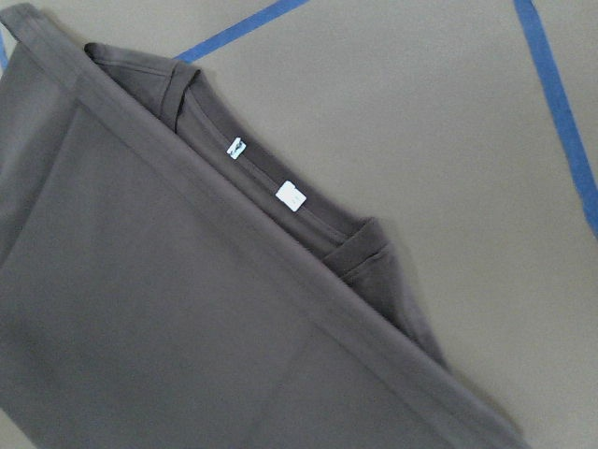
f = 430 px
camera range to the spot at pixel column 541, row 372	250mm
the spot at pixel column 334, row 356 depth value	289mm
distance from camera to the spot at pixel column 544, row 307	248mm
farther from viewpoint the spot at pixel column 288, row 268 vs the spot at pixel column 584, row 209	The spot at pixel column 288, row 268
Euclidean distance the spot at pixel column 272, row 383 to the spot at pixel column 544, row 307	182mm
